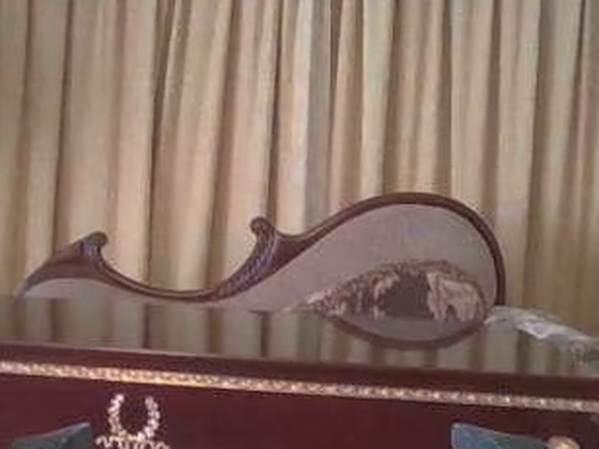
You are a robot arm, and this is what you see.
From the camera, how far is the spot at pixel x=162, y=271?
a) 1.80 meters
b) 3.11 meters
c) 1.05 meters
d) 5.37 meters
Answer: b)
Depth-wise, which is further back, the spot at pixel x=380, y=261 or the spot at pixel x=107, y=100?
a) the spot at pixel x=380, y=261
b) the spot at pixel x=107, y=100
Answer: b)
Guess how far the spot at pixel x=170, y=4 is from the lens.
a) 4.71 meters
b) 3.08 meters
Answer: b)
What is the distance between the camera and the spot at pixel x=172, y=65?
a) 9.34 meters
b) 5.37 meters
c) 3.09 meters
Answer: c)
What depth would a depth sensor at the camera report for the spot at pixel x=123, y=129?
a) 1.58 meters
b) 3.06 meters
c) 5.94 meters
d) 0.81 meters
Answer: b)
